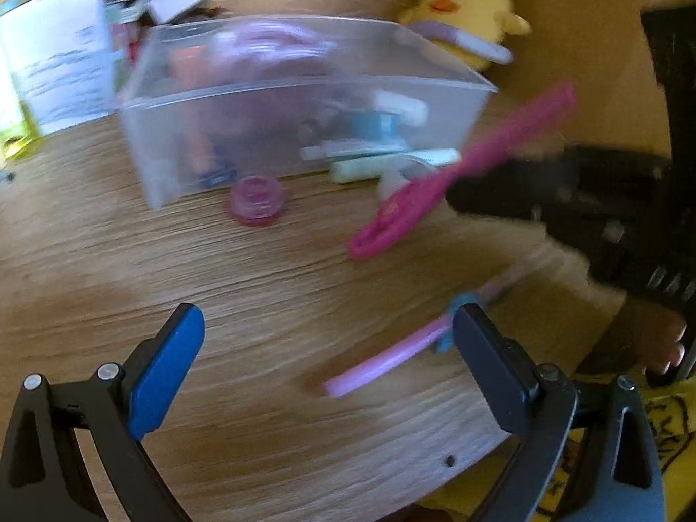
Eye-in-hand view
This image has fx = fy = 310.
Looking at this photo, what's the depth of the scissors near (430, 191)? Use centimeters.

13.2 centimeters

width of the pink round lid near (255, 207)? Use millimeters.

34 millimeters

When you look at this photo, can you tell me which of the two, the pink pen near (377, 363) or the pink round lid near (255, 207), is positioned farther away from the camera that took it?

the pink round lid

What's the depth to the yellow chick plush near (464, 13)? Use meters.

0.318 meters

